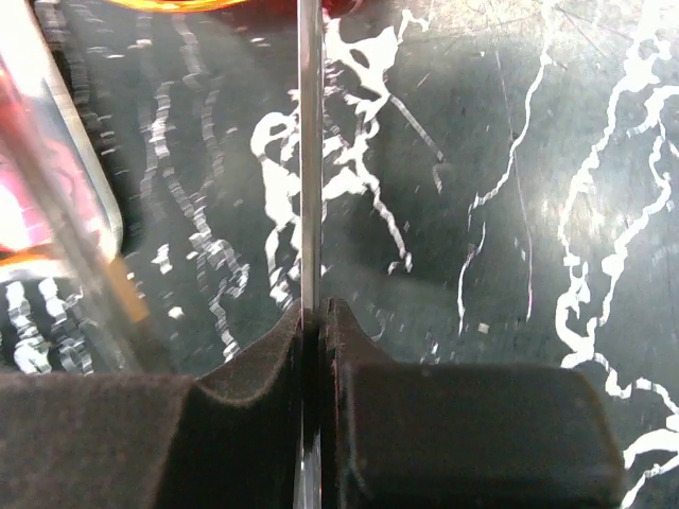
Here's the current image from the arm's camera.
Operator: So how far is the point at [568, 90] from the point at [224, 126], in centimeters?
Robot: approximately 13.7 cm
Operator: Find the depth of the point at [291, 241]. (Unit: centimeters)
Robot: approximately 20.0 cm
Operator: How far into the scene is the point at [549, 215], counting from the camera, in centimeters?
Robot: approximately 16.1 cm
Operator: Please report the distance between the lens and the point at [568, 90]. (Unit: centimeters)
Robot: approximately 14.2 cm
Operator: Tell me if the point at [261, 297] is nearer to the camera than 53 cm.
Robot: yes
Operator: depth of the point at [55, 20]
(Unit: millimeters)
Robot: approximately 188 mm
